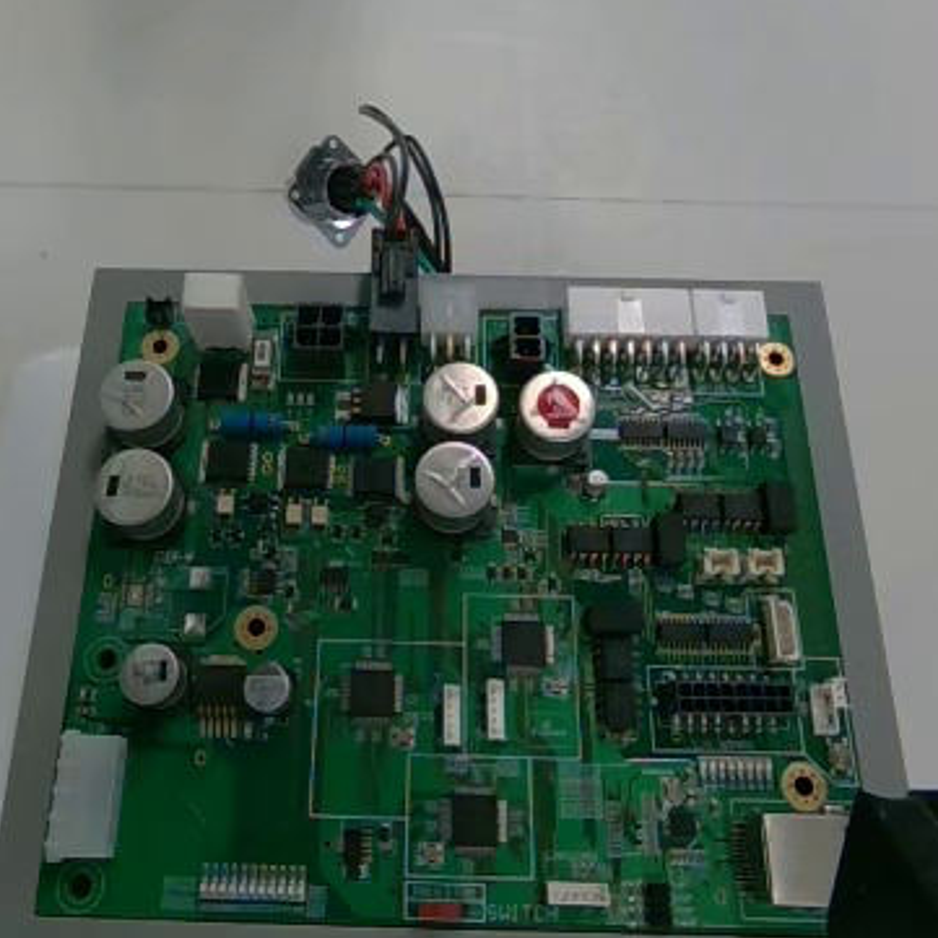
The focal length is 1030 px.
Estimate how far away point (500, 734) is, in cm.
22.3
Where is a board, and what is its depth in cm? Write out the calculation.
Position in the image: (554, 705)
Opposite edges: (78, 610), (834, 629)
Size in pixels = sqrt((834 - 78)^2 + (629 - 610)^2) = 756 px
Physical size: about 17.3 cm
Depth = focal length * physical size / size in pixels = 1030 * 17.3 / 756 = 23.6 cm
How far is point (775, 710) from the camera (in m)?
0.22
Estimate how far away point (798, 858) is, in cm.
20.2
